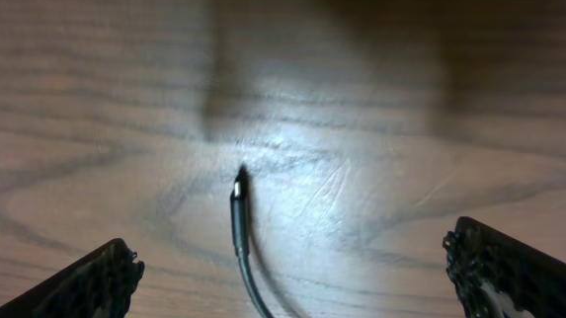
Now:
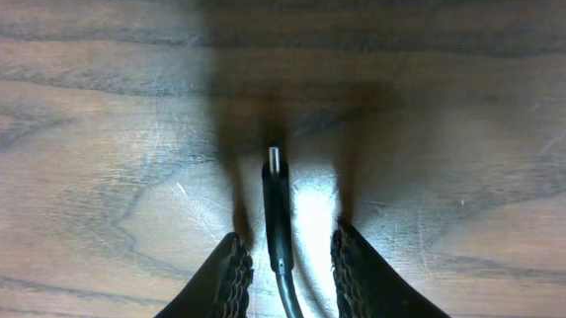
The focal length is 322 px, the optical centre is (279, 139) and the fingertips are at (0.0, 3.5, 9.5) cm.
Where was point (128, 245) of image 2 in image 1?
[171, 231]
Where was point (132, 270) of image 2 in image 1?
[170, 249]
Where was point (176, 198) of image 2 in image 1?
[207, 203]
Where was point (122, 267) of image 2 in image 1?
[164, 246]
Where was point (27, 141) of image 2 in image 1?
[117, 161]
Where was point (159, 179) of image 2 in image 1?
[198, 190]
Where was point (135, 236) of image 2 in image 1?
[176, 226]
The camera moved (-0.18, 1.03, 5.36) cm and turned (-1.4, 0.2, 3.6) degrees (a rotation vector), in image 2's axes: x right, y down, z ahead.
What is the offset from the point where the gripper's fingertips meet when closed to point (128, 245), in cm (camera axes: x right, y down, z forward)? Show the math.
Match in image 1: (171, 231)
Lens distortion: small
Without the rotation = (171, 231) rotated by (1.4, -0.2, -3.6) degrees = (176, 229)
Parallax in x = 176 − 128 = 48 px
Pixels from centre = 176 − 279 = -103 px
Depth = (focal length × move right − pixels from centre × move ahead) / parallax = (322 × (-0.18) − (-103) × 5.36) / 48 = (-57.96 − (-552.08)) / 48 = 494.12 / 48 = 10.3 cm
Right of the camera = (x − centre x) × depth / focal length = (128 − 279) × 10.3 / 322 = -4.8 cm
Down from the camera = (y − centre y) × depth / focal length = (245 − 139) × 10.3 / 322 = 3.4 cm
Offset = (right, down, depth) − fingertips = (-4.8, 3.4, 10.3) − (0.0, 3.5, 9.5) = (-4.8, -0.1, 0.8) cm
Would closing now pinch that exact spot? maybe
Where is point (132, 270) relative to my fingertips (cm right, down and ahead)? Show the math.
Match in image 1: (170, 249)
Lens distortion: small
Without the rotation = (170, 249) rotated by (1.4, -0.2, -3.6) degrees = (176, 247)
Parallax in x = 176 − 132 = 44 px
Pixels from centre = 176 − 279 = -103 px
Depth = (focal length × move right − pixels from centre × move ahead) / parallax = (322 × (-0.18) − (-103) × 5.36) / 44 = (-57.96 − (-552.08)) / 44 = 494.12 / 44 = 11.2 cm
Right of the camera = (x − centre x) × depth / focal length = (132 − 279) × 11.2 / 322 = -5.1 cm
Down from the camera = (y − centre y) × depth / focal length = (270 − 139) × 11.2 / 322 = 4.6 cm
Offset = (right, down, depth) − fingertips = (-5.1, 4.6, 11.2) − (0.0, 3.5, 9.5) = (-5.1, 1.1, 1.7) cm
Would closing now pinch that exact spot? no
